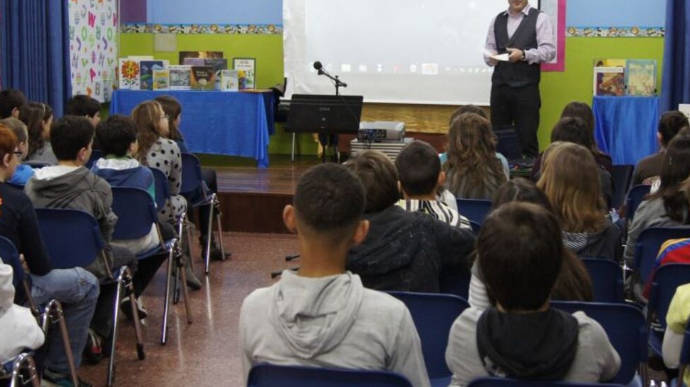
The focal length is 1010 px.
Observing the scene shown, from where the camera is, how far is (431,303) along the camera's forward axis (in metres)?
2.70

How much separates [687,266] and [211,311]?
9.00 ft

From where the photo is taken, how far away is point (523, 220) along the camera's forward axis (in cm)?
205

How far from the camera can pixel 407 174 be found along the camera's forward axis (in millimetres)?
3352

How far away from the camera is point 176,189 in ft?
17.8

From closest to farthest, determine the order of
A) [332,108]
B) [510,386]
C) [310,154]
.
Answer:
1. [510,386]
2. [332,108]
3. [310,154]

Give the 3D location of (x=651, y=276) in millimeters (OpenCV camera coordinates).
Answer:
(974, 265, 3196)

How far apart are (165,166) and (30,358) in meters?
2.33

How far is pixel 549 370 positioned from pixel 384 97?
7.12 m

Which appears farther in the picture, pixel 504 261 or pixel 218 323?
pixel 218 323

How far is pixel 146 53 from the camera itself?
379 inches

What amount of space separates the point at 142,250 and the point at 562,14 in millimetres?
5308

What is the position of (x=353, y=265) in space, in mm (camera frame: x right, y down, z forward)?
(25, 207, 2922)

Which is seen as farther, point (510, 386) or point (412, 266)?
point (412, 266)

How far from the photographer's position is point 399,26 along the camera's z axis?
8925mm

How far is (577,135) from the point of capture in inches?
189

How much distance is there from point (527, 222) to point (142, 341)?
2.86m

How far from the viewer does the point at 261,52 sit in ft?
30.7

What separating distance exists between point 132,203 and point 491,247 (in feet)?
8.91

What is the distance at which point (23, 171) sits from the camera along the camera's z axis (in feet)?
14.5

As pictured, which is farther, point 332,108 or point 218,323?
point 332,108

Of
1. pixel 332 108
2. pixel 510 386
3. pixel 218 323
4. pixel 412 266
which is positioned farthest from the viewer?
pixel 332 108

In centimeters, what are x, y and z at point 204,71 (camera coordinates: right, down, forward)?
(-120, -104, 866)
